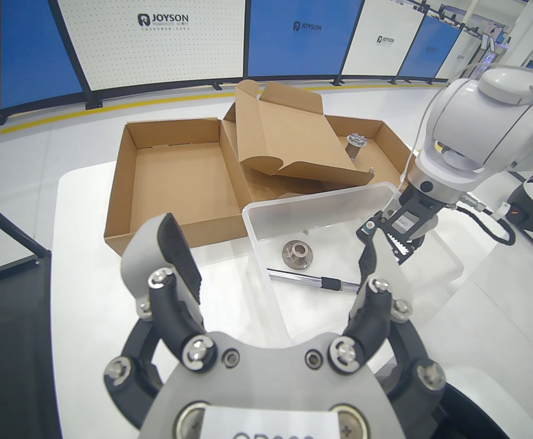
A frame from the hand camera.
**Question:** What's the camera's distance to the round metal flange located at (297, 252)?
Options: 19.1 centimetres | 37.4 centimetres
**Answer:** 37.4 centimetres

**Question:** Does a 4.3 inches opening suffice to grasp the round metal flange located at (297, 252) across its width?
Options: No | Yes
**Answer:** Yes

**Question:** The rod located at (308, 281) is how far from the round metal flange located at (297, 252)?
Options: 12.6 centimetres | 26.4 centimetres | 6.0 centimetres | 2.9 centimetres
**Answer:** 6.0 centimetres

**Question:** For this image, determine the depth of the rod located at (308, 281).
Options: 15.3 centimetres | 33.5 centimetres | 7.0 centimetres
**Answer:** 33.5 centimetres

